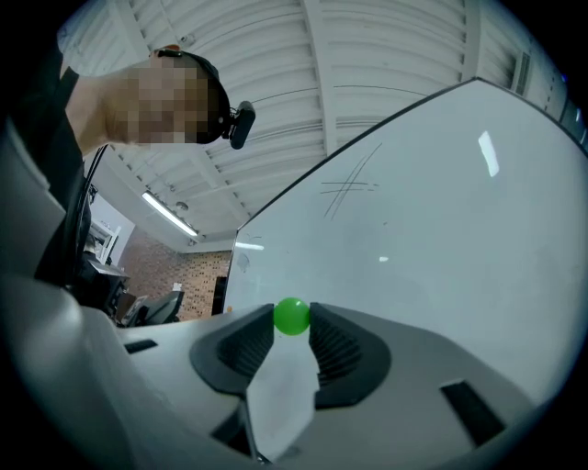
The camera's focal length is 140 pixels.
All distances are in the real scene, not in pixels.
Q: distance between the spot at (216, 310) and the spot at (322, 107)? Answer: That's roughly 231.7 centimeters.
the spot at (322, 107) vs the spot at (306, 289), which is further away Answer: That's the spot at (322, 107).
Okay, the spot at (216, 310) versus the spot at (327, 170): which one's closer to the camera? Answer: That would be the spot at (327, 170).
At what distance from the camera does the spot at (248, 256) appear? Answer: Approximately 51.9 centimeters.
Which one is deeper in the image, the spot at (279, 246) or the spot at (323, 224)? Answer: The spot at (279, 246) is the more distant one.
Give the 3D distance separating the spot at (306, 289) and the spot at (327, 170). Answer: ~32.5 centimeters
